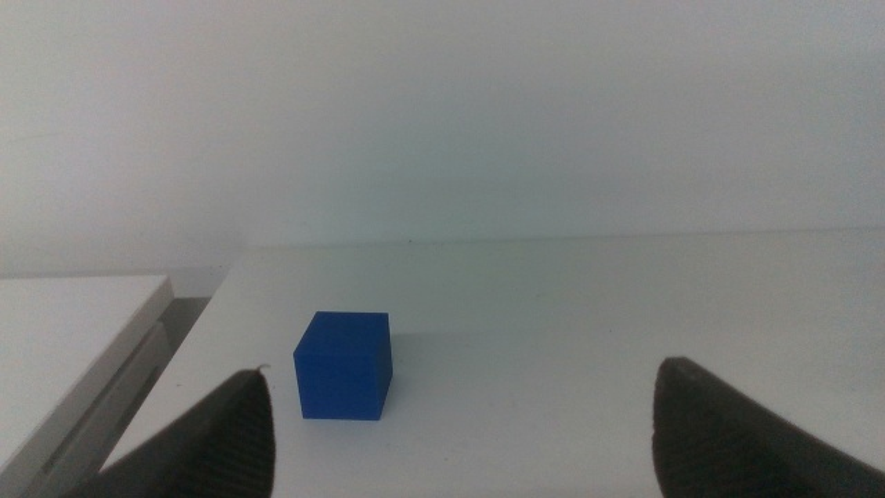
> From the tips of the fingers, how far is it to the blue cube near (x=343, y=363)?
27.7 centimeters
